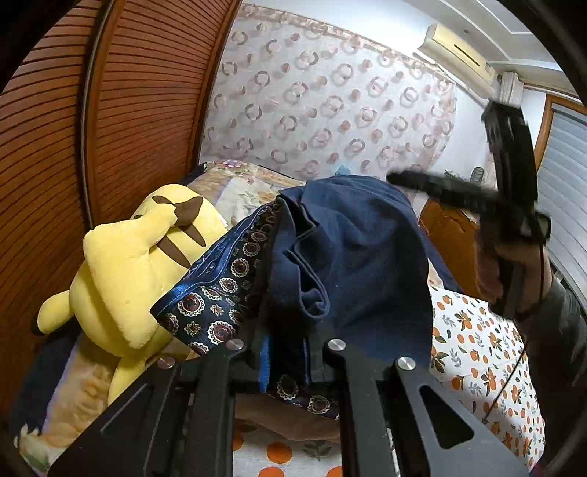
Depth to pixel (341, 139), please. I'd estimate 175.5 cm.
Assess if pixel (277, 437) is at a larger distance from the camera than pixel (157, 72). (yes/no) No.
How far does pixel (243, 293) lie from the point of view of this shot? The camera is 13.1 cm from pixel (243, 293).
